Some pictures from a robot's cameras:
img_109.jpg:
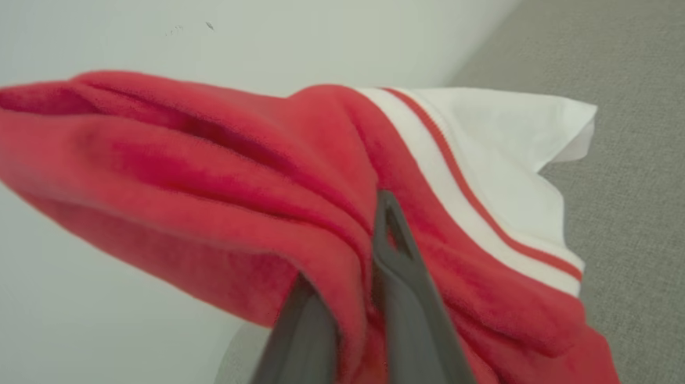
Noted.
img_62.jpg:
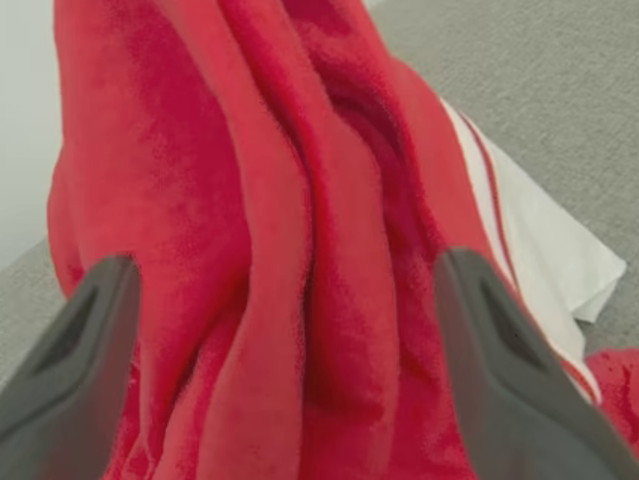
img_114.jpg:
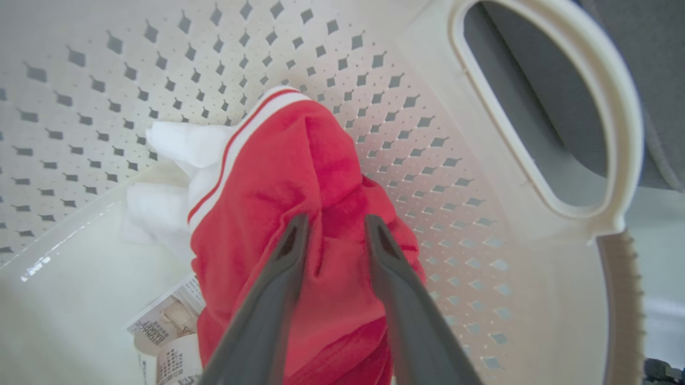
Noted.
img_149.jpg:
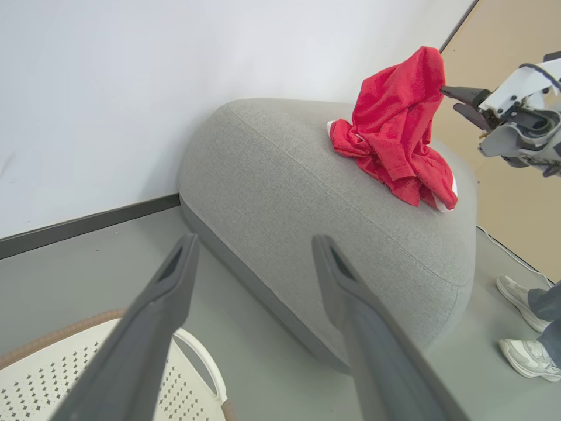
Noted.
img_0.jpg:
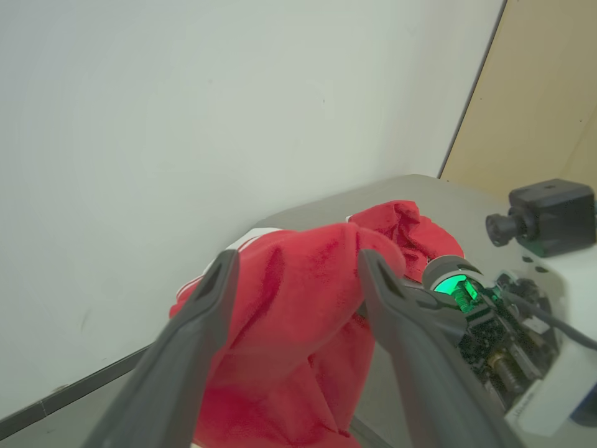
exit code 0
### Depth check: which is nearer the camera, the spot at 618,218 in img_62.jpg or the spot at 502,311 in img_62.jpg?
Weighing the spot at 618,218 in img_62.jpg against the spot at 502,311 in img_62.jpg for camera distance, the nearer is the spot at 502,311 in img_62.jpg.

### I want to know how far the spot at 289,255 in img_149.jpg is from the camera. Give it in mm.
Measured from the camera, the spot at 289,255 in img_149.jpg is 476 mm away.

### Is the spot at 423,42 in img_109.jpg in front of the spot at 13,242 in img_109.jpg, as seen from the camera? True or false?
False.

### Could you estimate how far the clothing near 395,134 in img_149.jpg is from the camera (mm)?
Measured from the camera, the clothing near 395,134 in img_149.jpg is 444 mm away.

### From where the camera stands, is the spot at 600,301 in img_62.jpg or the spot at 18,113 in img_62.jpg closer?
Between the spot at 600,301 in img_62.jpg and the spot at 18,113 in img_62.jpg, the one that comes first in depth is the spot at 600,301 in img_62.jpg.

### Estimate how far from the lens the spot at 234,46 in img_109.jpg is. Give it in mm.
The camera depth at the spot at 234,46 in img_109.jpg is 414 mm.

